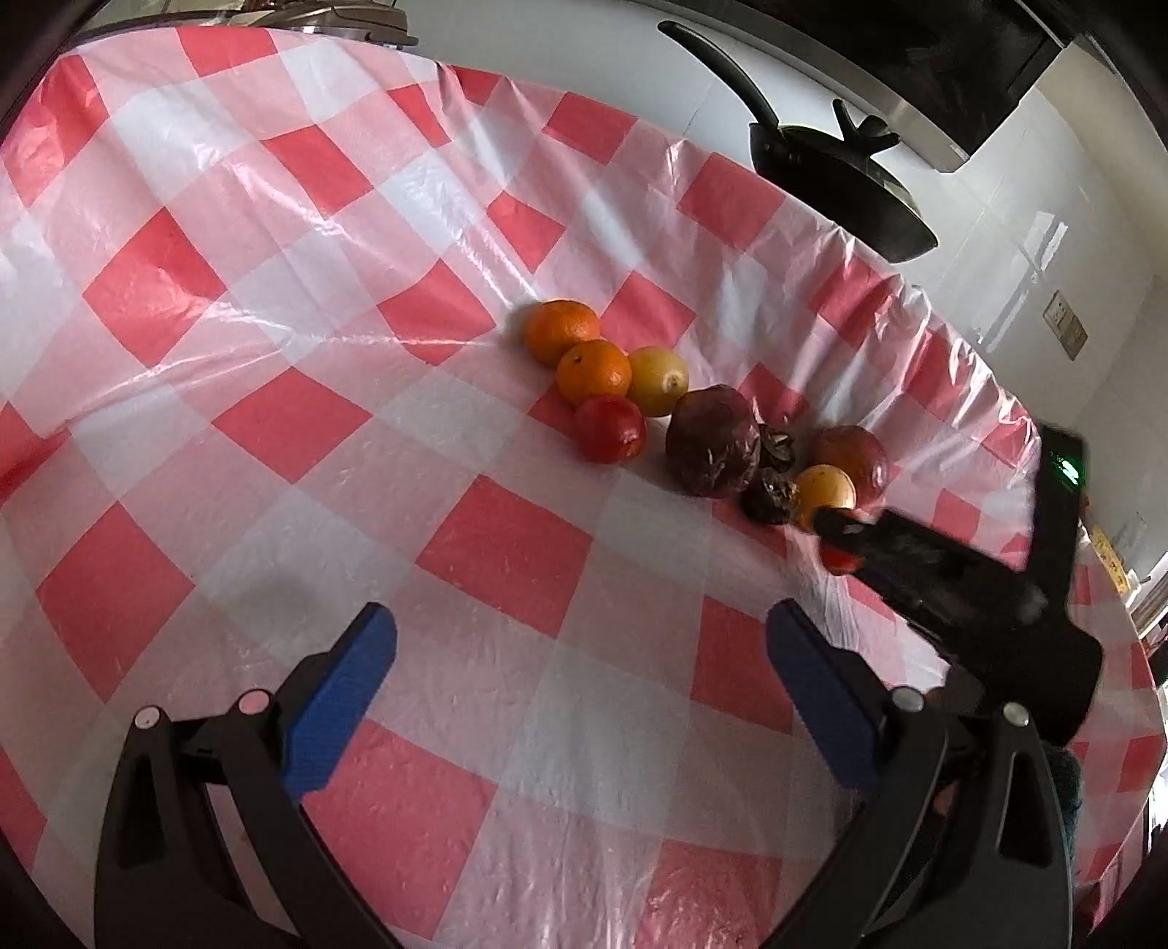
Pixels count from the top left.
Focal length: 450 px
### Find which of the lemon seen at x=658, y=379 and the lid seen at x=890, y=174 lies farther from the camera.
the lid

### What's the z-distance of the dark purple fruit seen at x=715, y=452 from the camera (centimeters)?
~22 cm

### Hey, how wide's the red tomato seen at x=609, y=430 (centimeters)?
~4 cm

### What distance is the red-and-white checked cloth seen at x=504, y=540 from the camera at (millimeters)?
~174 mm

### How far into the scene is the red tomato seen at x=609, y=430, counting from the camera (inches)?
~8 in

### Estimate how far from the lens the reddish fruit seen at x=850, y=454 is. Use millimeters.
~279 mm

